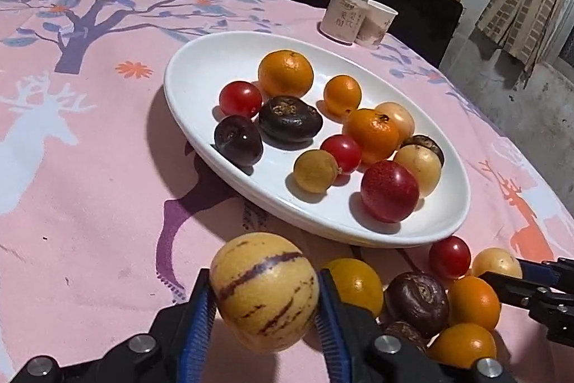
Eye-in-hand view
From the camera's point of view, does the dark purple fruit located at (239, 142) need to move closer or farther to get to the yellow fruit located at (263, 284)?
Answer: closer
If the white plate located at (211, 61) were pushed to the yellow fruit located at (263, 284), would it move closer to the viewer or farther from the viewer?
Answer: closer
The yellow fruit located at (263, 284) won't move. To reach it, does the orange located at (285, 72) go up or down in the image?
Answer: down
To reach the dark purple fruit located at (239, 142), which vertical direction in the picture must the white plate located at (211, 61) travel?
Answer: down
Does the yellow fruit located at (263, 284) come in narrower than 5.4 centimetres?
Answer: yep
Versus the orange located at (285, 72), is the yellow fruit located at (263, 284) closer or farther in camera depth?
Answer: closer
